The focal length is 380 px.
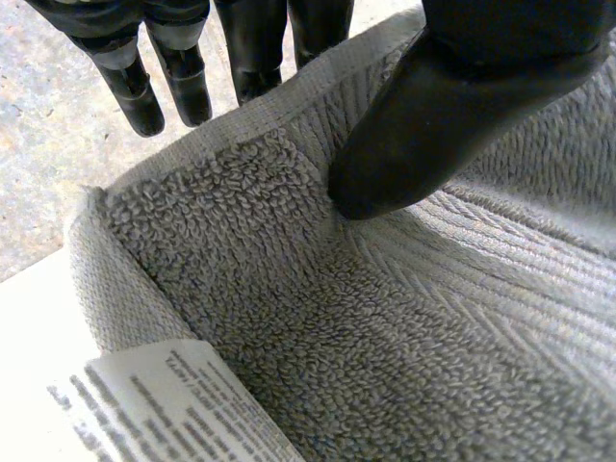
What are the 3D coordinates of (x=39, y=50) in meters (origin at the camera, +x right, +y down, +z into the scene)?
(-0.318, -0.217, 0.442)

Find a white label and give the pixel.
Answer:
[165,409]

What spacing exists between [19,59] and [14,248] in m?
0.227

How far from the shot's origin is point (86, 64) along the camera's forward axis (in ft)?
1.538

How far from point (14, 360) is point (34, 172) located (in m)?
0.253

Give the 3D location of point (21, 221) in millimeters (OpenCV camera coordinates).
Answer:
(-360, -16, 470)

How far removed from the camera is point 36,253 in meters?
0.484

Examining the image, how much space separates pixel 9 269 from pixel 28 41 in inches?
10.82

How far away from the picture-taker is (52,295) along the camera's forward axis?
1.300 feet

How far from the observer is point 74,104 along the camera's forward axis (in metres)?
0.472

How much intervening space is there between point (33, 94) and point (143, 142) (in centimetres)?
13.2

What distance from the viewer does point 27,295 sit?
1.350ft

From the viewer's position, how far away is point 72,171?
487mm

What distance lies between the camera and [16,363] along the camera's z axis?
0.314 m

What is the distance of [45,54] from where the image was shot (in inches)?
17.55
